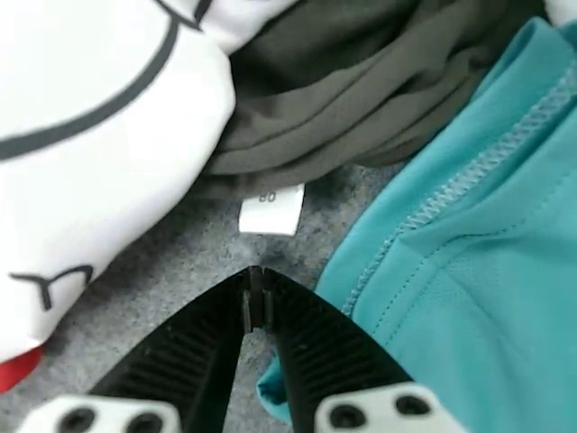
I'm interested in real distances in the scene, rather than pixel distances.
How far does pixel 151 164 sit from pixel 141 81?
0.051 feet

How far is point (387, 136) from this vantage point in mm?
89

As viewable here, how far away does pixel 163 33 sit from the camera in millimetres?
76

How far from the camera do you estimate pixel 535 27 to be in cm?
9.2

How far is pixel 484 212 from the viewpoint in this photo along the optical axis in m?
0.111

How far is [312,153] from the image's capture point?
0.301 feet

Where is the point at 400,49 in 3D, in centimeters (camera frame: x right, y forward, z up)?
(2.5, 8.3, 3.3)

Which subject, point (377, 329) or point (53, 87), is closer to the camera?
point (53, 87)

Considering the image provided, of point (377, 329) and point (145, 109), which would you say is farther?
point (377, 329)

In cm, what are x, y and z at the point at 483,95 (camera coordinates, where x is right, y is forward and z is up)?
(4.9, 9.8, 2.8)

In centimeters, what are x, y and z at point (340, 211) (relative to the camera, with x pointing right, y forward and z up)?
(1.9, 12.3, 0.0)

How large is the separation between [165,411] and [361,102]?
0.070 m

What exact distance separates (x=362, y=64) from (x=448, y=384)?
0.103 metres

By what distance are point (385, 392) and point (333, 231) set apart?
0.055m

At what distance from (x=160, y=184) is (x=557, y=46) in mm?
93

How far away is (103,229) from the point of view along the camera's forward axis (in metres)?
0.083

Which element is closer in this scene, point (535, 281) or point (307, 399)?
point (307, 399)

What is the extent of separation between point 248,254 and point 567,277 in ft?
0.309

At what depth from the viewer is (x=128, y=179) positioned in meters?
0.080

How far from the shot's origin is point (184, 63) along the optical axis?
80mm

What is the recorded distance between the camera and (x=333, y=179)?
0.398 feet
